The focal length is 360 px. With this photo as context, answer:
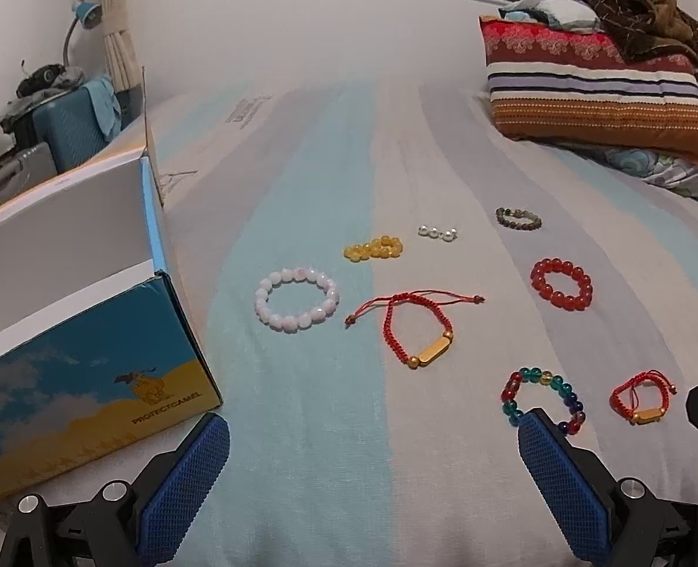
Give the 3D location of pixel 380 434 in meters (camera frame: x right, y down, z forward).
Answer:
(0.019, 0.095, 0.211)

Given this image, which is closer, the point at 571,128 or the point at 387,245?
the point at 387,245

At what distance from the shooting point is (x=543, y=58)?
71.7cm

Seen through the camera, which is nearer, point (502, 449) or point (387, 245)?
point (502, 449)

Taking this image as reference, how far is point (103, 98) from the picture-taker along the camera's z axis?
92.3 cm

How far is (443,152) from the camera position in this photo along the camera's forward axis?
669mm

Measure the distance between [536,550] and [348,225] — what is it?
1.190 ft

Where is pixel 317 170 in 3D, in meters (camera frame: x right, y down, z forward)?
(-0.054, -0.188, 0.574)

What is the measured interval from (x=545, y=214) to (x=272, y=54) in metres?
1.120

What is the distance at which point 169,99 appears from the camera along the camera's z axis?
44.90 inches

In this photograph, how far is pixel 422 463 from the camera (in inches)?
7.64

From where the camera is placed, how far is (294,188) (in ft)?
1.682

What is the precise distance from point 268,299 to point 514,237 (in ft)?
0.938

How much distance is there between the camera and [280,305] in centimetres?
30.3

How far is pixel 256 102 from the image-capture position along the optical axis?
103.0 cm

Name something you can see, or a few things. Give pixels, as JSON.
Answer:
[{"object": "white bead bracelet", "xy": [296, 299]}, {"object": "open blue-and-yellow box", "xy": [42, 338]}, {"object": "yellow bead string", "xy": [373, 248]}, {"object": "dark bead bracelet", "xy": [518, 218]}]

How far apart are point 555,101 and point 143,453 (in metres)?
1.023

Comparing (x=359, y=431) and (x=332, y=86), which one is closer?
(x=359, y=431)
